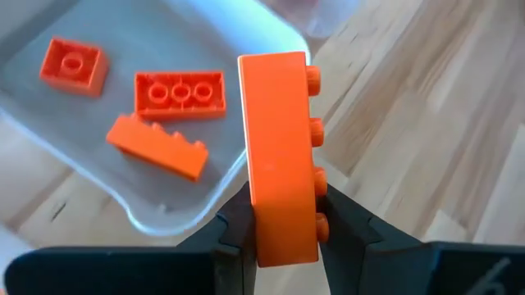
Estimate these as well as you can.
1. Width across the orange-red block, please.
2.0 cm
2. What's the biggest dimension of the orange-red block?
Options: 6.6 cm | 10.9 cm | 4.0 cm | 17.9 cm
6.6 cm
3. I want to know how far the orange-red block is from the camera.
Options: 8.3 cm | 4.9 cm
8.3 cm
